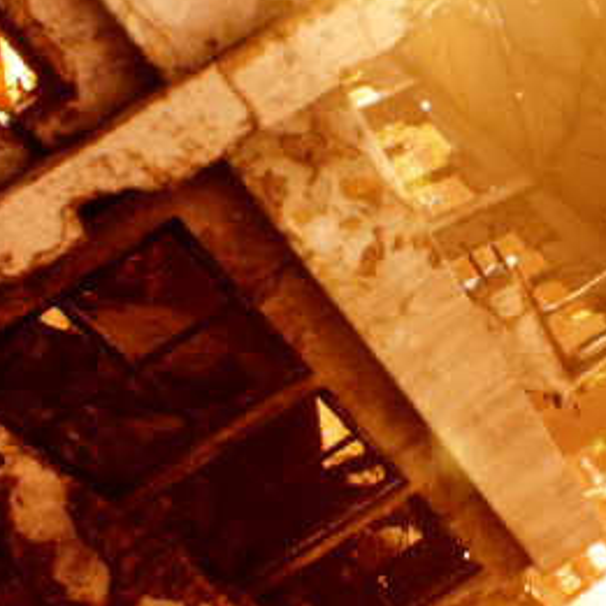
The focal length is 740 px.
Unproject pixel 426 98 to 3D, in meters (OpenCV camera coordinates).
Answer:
(2.43, -3.95, 14.11)

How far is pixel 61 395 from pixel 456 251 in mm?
6755

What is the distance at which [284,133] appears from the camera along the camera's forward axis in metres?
3.70

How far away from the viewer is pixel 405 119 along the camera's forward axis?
14.2 m

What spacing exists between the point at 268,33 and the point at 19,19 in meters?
1.00

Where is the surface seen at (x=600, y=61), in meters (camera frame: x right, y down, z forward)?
(3.09, -2.51, 7.26)

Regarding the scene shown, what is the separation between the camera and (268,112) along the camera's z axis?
3.55 metres

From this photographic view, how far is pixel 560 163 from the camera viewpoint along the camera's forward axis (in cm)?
946

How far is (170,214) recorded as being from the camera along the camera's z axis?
3.94m

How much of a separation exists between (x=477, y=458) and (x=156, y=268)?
5.23m

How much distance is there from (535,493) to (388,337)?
2.21m

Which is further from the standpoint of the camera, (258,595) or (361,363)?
(258,595)

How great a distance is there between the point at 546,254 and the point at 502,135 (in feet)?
8.86

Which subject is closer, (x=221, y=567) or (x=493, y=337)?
(x=493, y=337)

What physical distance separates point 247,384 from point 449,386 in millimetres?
2684

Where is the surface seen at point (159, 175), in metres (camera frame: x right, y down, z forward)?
(-0.63, -0.59, 3.61)

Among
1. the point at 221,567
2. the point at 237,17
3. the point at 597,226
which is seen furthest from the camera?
the point at 597,226

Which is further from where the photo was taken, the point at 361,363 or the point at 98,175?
the point at 361,363

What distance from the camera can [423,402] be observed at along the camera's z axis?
16.0 feet

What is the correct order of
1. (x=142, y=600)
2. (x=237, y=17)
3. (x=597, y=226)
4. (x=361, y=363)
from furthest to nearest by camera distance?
(x=597, y=226) → (x=361, y=363) → (x=142, y=600) → (x=237, y=17)

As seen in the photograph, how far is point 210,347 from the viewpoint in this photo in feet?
26.1

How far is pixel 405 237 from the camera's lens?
417 centimetres

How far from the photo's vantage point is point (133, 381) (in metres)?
6.85
